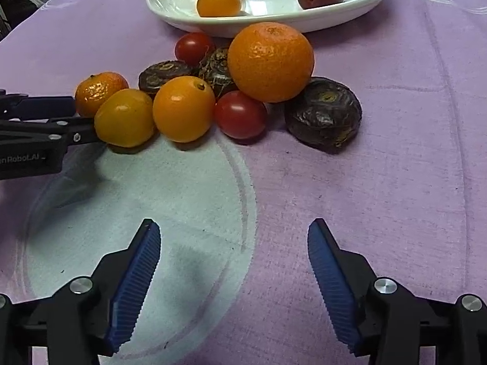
1. With the camera turned upside down around its lens axis, which side of the orange fruit at pixel (x=271, y=60) would the yellow fruit at pixel (x=125, y=122) be on, left or right?
right
2. If the red tomato at pixel (x=240, y=117) is to end up where the yellow fruit at pixel (x=125, y=122) is now, must it go left or right in the camera view?
left
